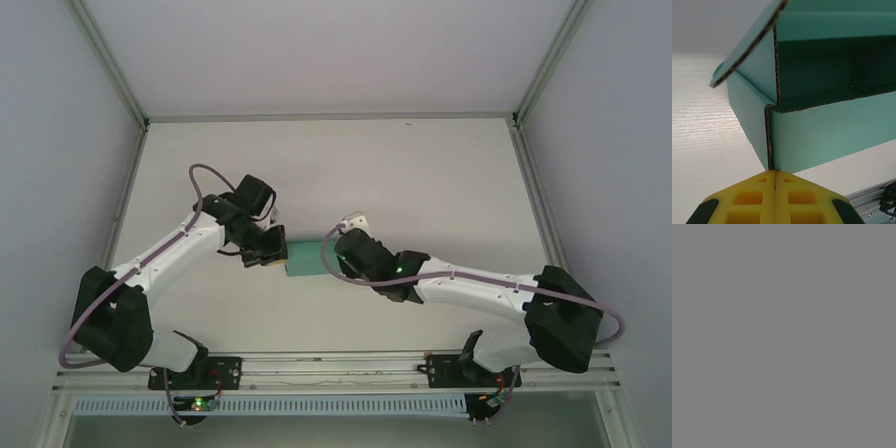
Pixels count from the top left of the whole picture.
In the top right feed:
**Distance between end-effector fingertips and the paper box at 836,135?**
Right now, the paper box at 836,135 is 0.04 m from the gripper tips.

